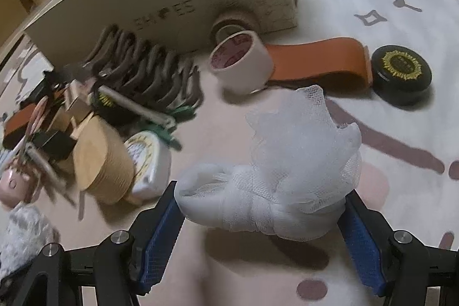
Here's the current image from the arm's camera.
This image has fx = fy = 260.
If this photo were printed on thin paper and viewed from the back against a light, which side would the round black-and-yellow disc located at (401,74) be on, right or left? left
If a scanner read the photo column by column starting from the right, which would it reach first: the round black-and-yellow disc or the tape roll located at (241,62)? the round black-and-yellow disc
